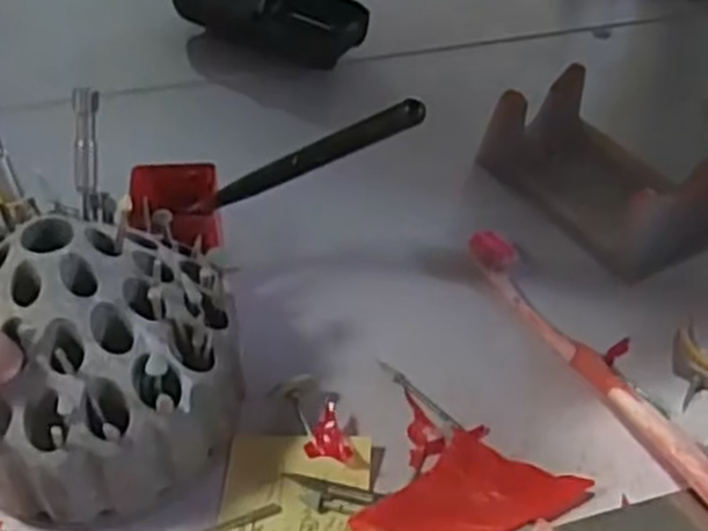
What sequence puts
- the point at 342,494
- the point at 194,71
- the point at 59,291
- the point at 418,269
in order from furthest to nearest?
the point at 194,71
the point at 418,269
the point at 342,494
the point at 59,291

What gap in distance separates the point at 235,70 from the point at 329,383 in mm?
229

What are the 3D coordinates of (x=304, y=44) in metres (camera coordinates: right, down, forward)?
(-0.027, -0.120, 0.475)

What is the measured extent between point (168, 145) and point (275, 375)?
0.167m

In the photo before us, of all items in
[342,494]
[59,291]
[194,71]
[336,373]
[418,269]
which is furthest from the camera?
[194,71]

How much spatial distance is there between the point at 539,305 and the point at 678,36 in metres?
0.265

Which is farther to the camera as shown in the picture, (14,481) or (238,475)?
(238,475)

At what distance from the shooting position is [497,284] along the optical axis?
0.368m

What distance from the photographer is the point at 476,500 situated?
0.958 ft

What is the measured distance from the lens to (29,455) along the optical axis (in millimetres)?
256

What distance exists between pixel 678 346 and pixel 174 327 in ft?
0.669

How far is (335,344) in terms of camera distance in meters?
0.347

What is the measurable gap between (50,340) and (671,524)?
0.703 ft

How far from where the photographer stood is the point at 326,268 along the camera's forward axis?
0.377 metres

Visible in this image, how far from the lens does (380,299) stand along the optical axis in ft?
1.200

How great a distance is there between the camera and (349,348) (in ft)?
1.137

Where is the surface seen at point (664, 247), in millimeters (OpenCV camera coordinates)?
(137, -8, 371)

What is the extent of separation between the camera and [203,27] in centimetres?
51.2

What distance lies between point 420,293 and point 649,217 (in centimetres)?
10.3

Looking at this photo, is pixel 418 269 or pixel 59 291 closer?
pixel 59 291

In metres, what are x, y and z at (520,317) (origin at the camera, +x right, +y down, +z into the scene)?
(0.070, 0.022, 0.355)

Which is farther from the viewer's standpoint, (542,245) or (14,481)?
(542,245)

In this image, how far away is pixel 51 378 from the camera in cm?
25.5
